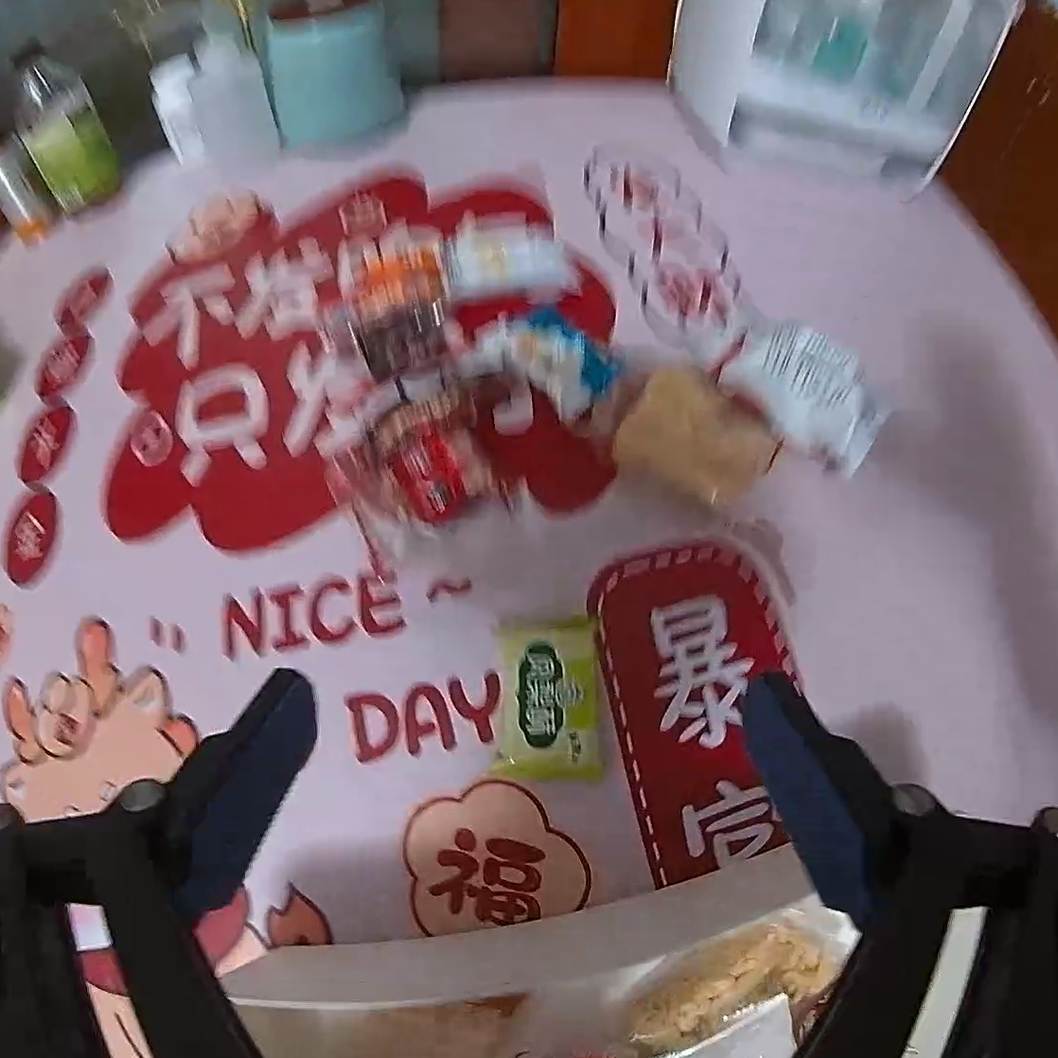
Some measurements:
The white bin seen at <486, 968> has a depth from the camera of 15.4 cm.
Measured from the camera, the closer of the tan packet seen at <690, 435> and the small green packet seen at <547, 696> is the small green packet.
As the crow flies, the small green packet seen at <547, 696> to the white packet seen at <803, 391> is 20.4 cm.
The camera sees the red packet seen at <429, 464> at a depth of 25.6 cm.
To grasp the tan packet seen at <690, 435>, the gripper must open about 7.4 cm.
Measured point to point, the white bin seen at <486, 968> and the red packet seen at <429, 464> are 20.6 cm apart.
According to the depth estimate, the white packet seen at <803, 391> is 28.0 cm from the camera.
